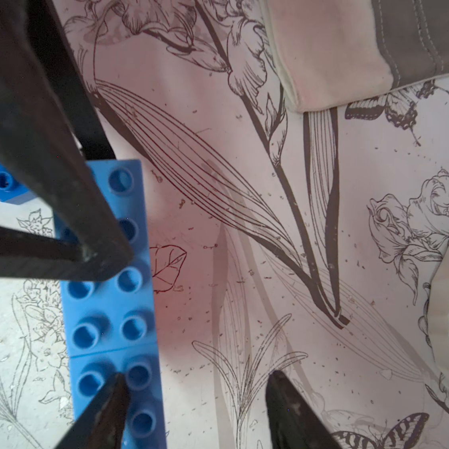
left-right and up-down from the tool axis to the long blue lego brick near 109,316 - 1.2 inches to the left; 0.9 inches up
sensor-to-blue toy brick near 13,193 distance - 5.6 inches
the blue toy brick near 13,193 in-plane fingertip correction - 3.9 inches to the left; 1.6 inches up
